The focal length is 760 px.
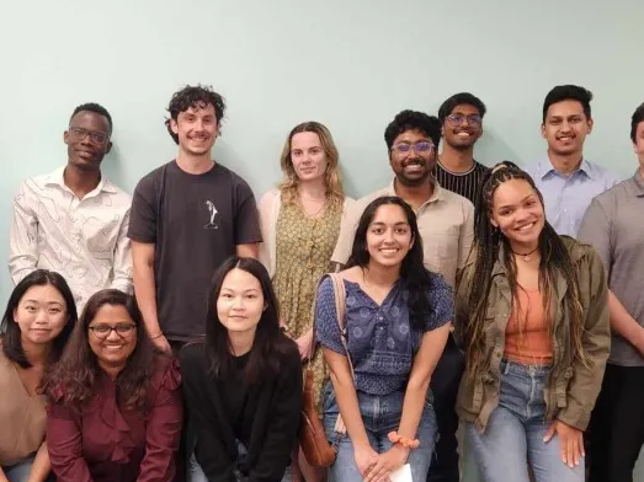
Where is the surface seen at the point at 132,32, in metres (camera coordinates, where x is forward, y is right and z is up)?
(3.07, -0.76, 0.82)

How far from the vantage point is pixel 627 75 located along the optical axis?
334cm

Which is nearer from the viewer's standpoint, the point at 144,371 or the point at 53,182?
the point at 144,371

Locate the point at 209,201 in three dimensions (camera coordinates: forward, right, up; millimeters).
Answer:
(2883, -429, 146)

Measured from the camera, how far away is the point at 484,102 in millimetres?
3275

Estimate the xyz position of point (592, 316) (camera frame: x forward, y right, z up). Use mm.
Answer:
(2420, 856, -246)

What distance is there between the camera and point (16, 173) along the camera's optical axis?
305cm

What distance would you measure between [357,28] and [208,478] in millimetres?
1886

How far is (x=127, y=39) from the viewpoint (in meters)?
3.06

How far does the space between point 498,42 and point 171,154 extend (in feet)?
4.70

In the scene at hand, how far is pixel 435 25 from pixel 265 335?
5.23 feet

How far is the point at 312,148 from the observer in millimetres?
2858

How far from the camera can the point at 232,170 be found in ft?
10.3

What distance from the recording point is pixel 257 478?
93.0 inches

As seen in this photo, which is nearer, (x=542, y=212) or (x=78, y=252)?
(x=542, y=212)

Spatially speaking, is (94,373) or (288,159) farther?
(288,159)

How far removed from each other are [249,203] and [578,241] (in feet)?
3.99

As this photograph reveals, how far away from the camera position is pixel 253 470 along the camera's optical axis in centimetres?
238

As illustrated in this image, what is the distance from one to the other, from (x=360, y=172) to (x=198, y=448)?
4.57 ft

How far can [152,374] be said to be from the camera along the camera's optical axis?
7.79 ft

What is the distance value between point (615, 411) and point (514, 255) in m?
0.68
